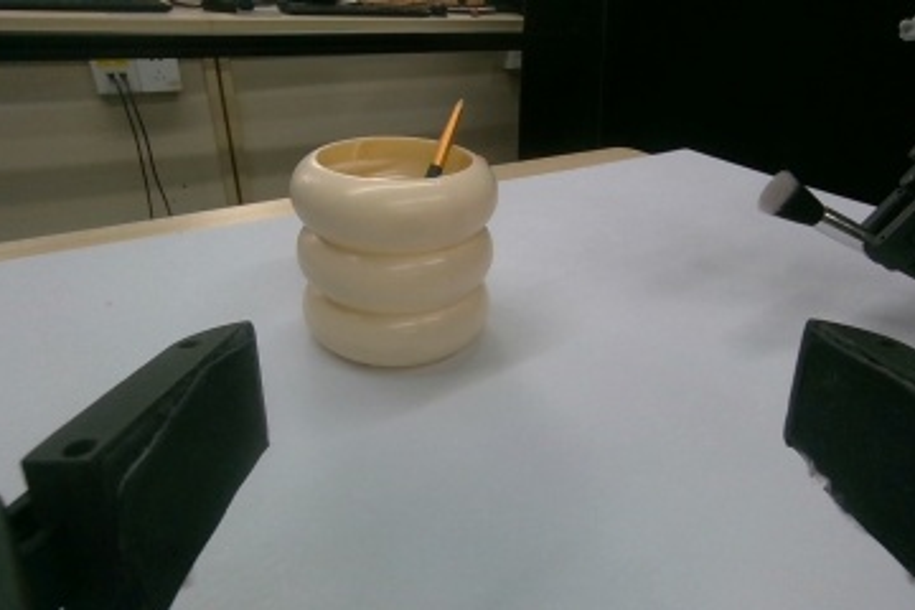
**Would you mind estimating how wide the cream ribbed holder is?**
0.096 meters.

**Of the cream ribbed holder and the pencil, which sits deeper in the scene?**
The pencil.

